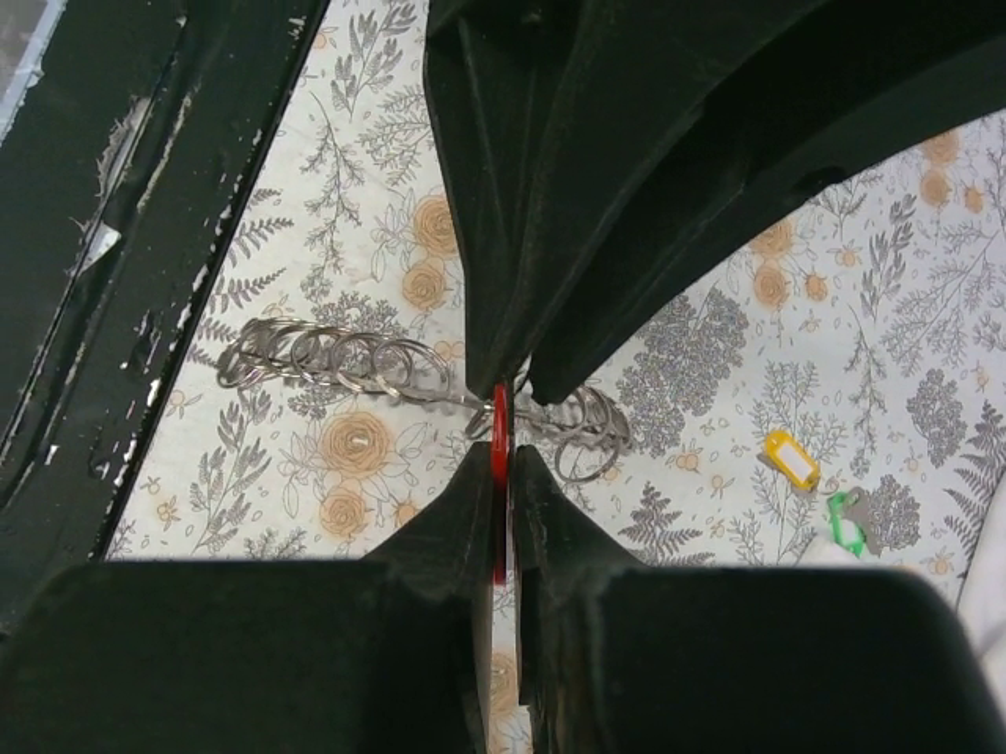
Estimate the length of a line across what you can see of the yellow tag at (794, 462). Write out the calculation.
True span ≈ 5.1 cm
Edges: (767, 435), (816, 484)
Span in the image = √((816 - 767)² + (484 - 435)²) = 69 px
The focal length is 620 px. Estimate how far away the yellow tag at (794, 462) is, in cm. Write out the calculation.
Distance from the camera = focal length × true span / span in the image = 620 × 5.1 / 69 = 45.8 cm
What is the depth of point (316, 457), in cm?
36.5
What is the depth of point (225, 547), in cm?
35.0
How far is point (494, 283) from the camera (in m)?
0.13
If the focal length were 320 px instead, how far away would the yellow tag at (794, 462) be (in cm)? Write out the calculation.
Distance from the camera = focal length × true span / span in the image = 320 × 5.1 / 69 = 23.7 cm
